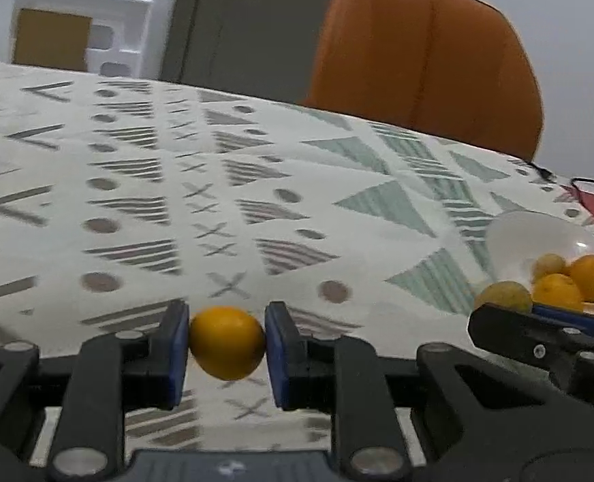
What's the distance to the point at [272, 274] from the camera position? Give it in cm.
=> 27.2 cm.
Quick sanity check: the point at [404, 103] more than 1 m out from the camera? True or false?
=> False.
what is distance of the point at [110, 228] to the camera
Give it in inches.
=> 10.4 in.
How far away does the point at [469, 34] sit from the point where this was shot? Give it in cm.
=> 79.6 cm.
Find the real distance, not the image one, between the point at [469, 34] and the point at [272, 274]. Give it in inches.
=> 28.2 in.
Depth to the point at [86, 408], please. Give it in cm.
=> 7.2 cm.
